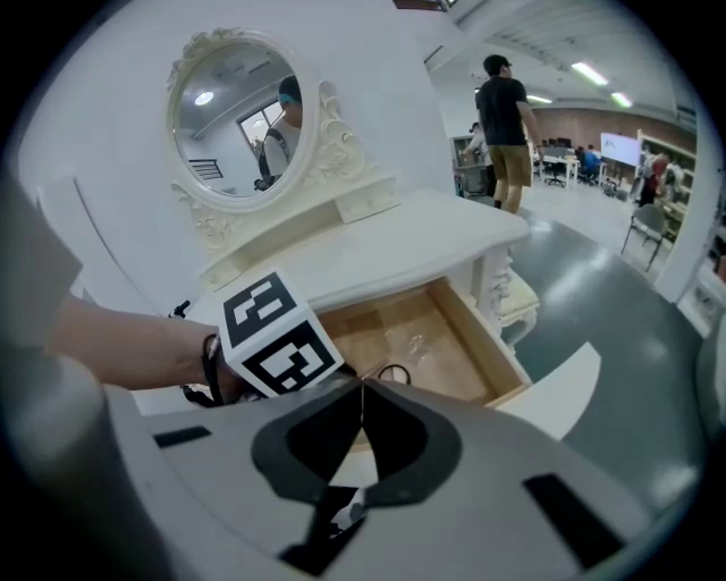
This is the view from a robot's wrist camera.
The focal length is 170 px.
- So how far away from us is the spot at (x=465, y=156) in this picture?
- 242.1 centimeters
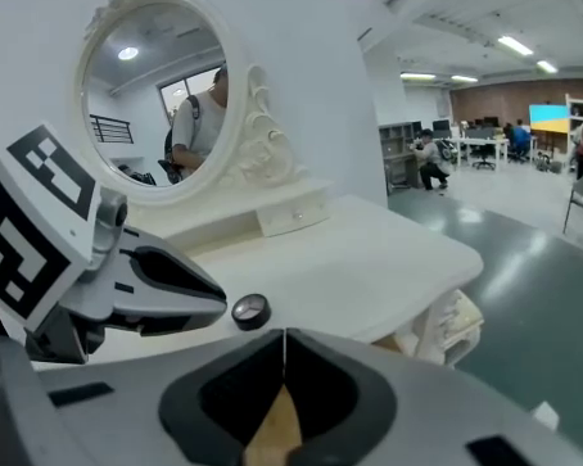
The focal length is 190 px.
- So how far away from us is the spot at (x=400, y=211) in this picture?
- 246.4 centimeters
